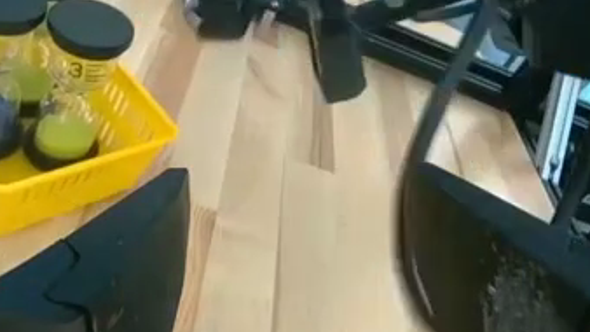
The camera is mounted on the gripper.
For the black round cap at (88, 23) to come early in a sideways sweep across the picture, which side should the sweep start on, right or left? Return JSON.
Answer: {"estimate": "left"}
If I add a logo on one half, which half keeps it off the black round cap at (88, 23), right or left? Return JSON.
Answer: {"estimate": "right"}
